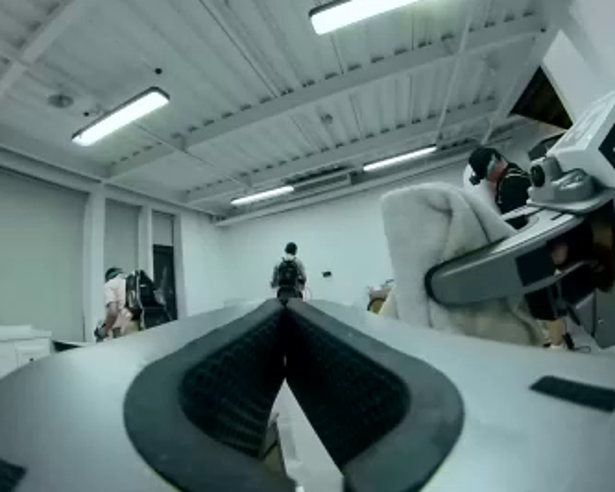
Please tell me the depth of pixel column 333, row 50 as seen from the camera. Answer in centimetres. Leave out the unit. 209.7
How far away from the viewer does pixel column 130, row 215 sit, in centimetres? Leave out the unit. 418.5
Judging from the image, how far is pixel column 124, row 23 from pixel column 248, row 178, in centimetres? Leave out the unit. 340.1
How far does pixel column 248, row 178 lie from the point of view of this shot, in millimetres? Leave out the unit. 4659
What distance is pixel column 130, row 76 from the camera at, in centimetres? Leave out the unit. 183.2
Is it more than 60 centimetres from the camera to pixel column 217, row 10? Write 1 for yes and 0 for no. 1
